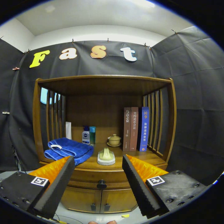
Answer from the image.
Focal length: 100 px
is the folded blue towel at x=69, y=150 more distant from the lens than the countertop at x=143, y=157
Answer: Nope.
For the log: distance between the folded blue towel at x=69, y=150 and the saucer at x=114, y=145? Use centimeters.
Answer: 28.2 cm.
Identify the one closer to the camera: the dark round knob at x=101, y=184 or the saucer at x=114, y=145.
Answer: The dark round knob.
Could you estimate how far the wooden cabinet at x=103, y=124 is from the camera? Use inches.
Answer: 26.1 in.
